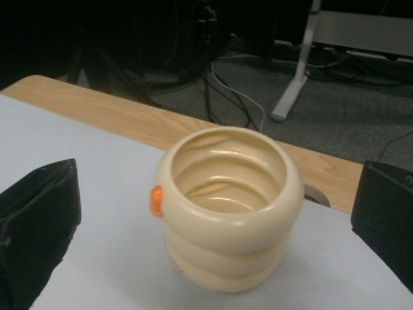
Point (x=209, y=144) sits 228 mm from the camera.
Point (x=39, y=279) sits 64 mm from the camera.
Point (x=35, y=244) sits 63 mm from the camera.
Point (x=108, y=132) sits 374 mm from the camera.
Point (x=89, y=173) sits 320 mm from the camera.
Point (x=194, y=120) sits 424 mm from the camera.
